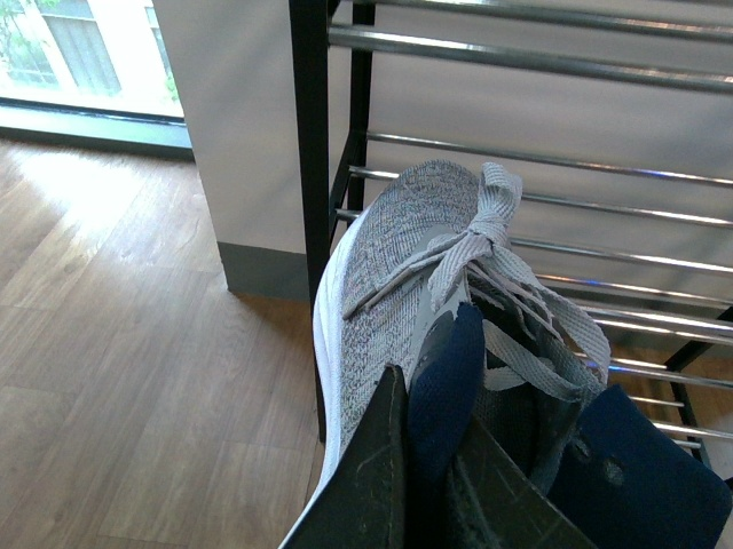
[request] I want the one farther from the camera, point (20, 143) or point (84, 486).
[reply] point (20, 143)
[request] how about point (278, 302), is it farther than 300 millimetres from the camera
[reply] yes
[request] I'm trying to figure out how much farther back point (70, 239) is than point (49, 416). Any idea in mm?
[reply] 220
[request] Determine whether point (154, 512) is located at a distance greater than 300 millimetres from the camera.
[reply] yes
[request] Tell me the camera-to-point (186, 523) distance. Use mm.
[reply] 540
